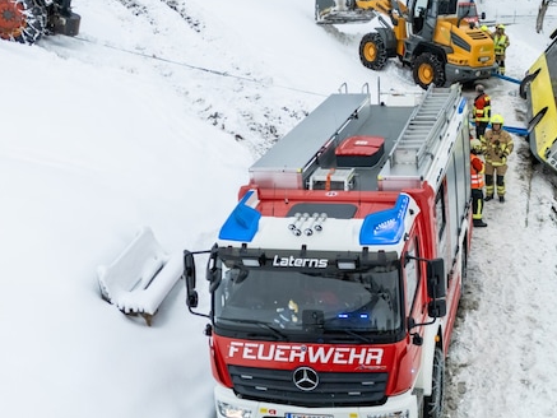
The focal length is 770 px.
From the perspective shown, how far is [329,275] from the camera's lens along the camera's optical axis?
7.12 m

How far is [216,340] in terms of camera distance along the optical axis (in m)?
7.36

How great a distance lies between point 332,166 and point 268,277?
6.92 feet

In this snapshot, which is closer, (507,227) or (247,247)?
(247,247)

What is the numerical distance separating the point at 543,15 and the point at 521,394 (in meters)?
35.4

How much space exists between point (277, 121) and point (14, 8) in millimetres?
5419

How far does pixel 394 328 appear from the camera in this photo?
7.04m

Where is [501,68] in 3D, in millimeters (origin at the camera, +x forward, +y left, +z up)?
(22167, -6505, 4107)

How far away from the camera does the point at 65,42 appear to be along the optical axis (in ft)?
52.1

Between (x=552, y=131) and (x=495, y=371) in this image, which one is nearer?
(x=495, y=371)

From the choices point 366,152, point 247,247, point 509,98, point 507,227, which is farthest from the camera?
point 509,98

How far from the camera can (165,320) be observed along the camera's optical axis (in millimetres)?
9649

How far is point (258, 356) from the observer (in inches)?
282

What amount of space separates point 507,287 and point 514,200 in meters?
3.40

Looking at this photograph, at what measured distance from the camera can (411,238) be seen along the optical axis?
7.38 metres

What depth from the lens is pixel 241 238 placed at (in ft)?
24.0

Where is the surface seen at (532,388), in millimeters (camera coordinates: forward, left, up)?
(9030, -3003, -2121)

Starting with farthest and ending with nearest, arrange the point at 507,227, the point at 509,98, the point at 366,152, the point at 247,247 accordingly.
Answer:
the point at 509,98 > the point at 507,227 > the point at 366,152 > the point at 247,247

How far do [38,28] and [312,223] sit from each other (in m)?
9.51

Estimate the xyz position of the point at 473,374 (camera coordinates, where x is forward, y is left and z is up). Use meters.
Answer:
(9.33, -2.38, -2.02)

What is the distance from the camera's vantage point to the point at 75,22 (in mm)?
15299

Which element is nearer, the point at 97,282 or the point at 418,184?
the point at 418,184

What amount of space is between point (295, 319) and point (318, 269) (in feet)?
1.67
